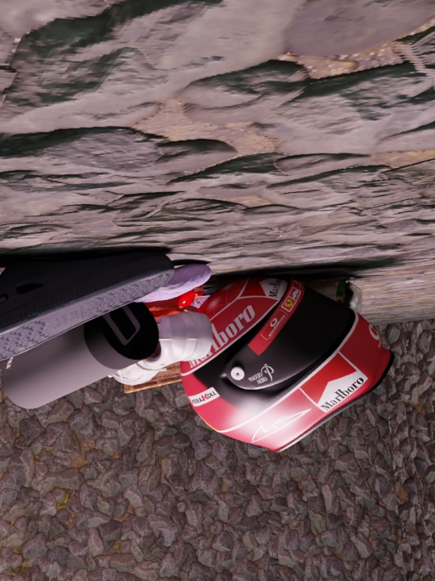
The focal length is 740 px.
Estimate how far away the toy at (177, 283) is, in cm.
86.6
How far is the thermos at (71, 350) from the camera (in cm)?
94.3
